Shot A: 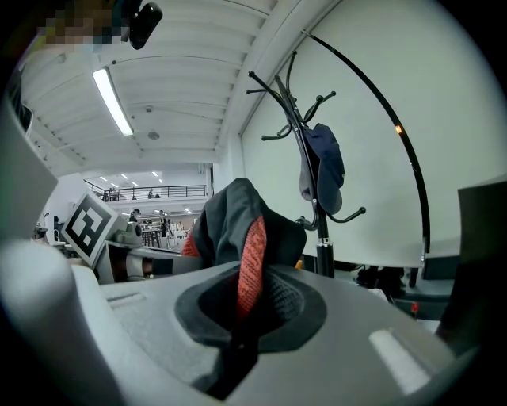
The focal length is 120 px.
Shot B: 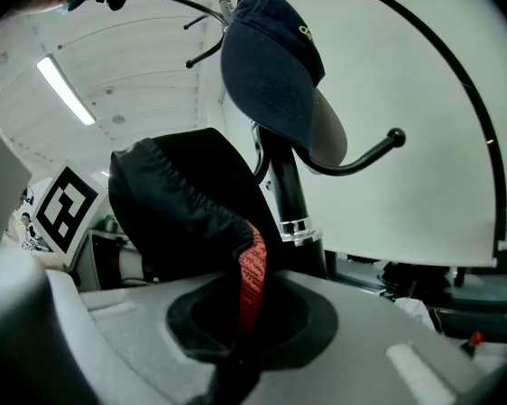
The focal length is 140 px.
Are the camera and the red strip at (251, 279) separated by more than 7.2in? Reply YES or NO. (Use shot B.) NO
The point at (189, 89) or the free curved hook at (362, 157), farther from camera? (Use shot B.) the point at (189, 89)
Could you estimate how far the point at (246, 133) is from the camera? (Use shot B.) about 44in
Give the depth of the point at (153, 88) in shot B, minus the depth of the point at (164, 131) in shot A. -19in
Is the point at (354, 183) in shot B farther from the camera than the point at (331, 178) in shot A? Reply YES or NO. YES
